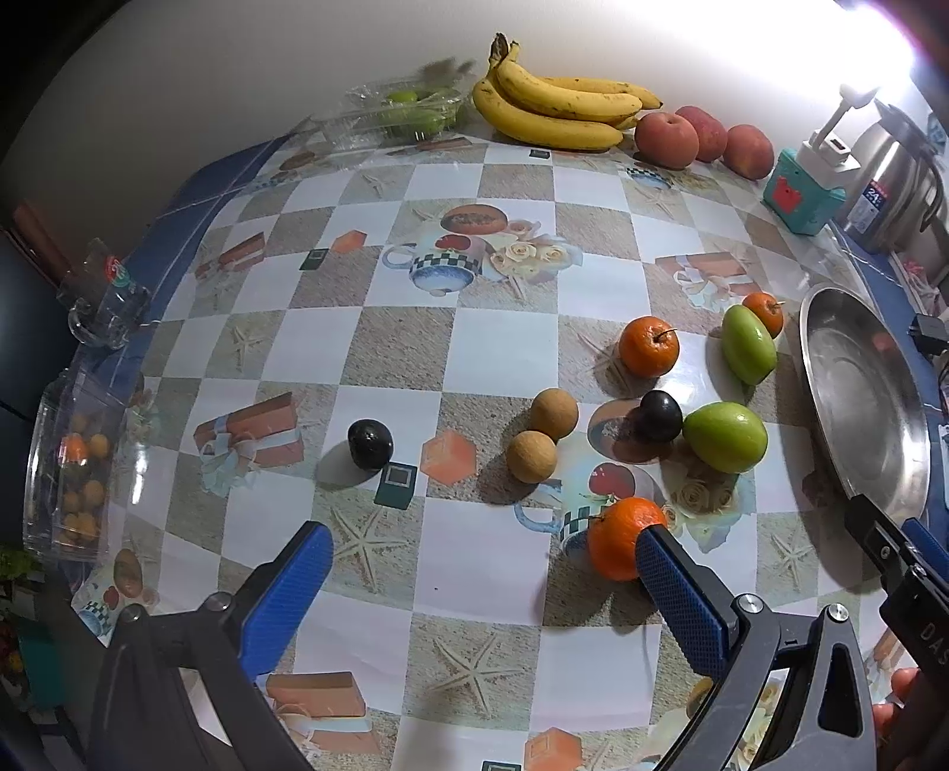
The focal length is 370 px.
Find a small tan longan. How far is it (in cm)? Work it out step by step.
Pixel: (532, 451)
Endpoints: (531, 430), (531, 483)
Size in the image = 483 - 430 = 53 px
Physical size ≈ 2.5 cm
Distance = focal length × physical size / size in the image = 370 × 2.5 / 53 = 17.5 cm
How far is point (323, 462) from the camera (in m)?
0.196
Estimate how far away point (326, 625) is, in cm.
16.2
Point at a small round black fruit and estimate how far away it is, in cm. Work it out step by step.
Pixel: (370, 440)
Endpoints: (367, 418), (374, 470)
Size in the image = √((374 - 367)² + (470 - 418)²) = 52 px
Physical size ≈ 2.7 cm
Distance = focal length × physical size / size in the image = 370 × 2.7 / 52 = 19.2 cm
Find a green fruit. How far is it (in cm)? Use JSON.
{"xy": [726, 435], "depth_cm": 15.9}
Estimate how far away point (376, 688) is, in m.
0.148
